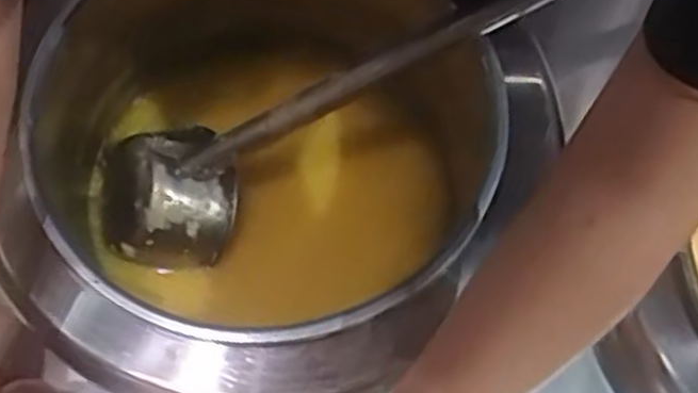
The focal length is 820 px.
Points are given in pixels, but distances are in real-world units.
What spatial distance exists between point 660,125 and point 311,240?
0.332 meters

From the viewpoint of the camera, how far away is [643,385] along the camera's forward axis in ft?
1.610

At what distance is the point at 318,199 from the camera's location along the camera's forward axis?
0.623 metres

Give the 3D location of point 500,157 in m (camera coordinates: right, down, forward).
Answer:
(0.087, -0.023, 0.487)

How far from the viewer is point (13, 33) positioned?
0.385 metres

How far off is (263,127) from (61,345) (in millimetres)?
192

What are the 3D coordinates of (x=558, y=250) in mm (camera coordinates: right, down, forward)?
(83, 22, 338)

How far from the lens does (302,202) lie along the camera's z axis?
24.46 inches

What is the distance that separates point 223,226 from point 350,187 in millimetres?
107

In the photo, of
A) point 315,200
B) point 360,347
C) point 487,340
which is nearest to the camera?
point 487,340

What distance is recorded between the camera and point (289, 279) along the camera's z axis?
59.5 centimetres

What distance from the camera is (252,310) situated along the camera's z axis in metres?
0.583

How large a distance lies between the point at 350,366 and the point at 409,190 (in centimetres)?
20.9

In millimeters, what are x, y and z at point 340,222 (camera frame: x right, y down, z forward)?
(-7, 19, 615)

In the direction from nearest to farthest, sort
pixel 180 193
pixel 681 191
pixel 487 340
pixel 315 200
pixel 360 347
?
1. pixel 681 191
2. pixel 487 340
3. pixel 360 347
4. pixel 180 193
5. pixel 315 200

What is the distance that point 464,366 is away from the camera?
0.357m

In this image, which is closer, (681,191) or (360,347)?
(681,191)

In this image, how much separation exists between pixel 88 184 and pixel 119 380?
179 millimetres

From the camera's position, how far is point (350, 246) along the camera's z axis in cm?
60.7

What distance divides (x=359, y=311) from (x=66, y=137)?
248mm

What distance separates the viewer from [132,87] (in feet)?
2.001

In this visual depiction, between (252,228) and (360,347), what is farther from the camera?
(252,228)
